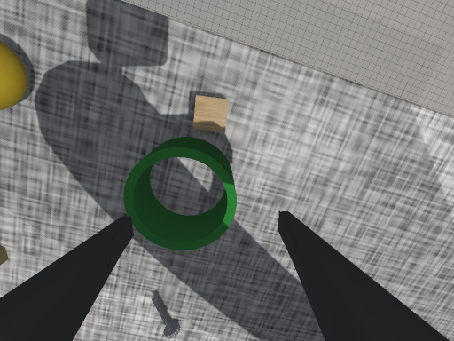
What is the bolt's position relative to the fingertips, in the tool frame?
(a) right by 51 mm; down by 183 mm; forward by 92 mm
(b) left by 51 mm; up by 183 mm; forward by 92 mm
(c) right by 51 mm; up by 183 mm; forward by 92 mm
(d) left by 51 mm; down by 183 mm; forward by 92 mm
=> d
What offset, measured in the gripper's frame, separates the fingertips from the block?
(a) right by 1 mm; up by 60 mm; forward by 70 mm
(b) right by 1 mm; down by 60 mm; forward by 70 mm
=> a
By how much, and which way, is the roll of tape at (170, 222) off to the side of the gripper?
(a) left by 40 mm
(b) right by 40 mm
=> a
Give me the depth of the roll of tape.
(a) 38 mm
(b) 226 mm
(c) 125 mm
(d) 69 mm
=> b
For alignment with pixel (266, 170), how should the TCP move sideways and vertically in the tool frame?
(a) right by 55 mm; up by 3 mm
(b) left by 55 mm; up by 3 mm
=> a
